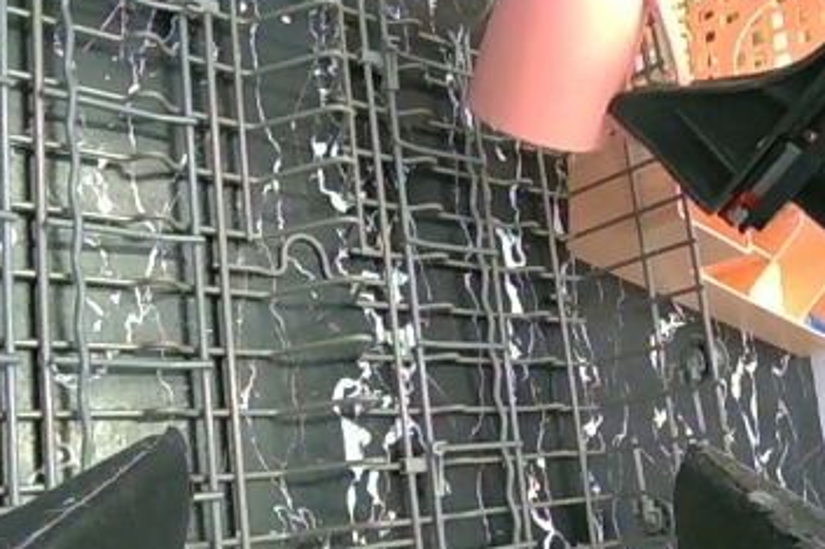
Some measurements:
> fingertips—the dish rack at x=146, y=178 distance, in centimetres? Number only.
31
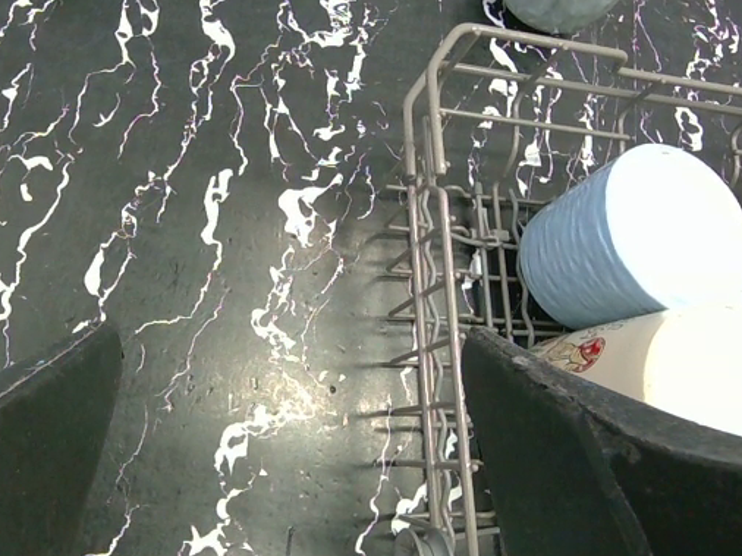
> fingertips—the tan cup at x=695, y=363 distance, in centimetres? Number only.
21
